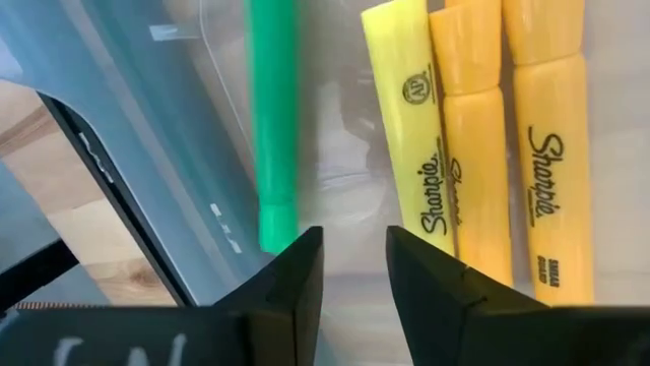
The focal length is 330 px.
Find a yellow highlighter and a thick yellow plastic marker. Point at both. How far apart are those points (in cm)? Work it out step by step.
Yellow highlighter: at (396, 20), depth: about 9.0 cm
Thick yellow plastic marker: at (465, 24), depth: about 8.6 cm
Gap across the image: about 1.8 cm
Depth gap = 9.0 - 8.6 = 0.4 cm
Total distance = sqrt(gap across the image^2 + depth gap^2) = sqrt(1.8^2 + 0.4^2) = 1.8 cm
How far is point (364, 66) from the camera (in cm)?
11.8
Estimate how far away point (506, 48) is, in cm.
9.3
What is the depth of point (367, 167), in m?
0.14
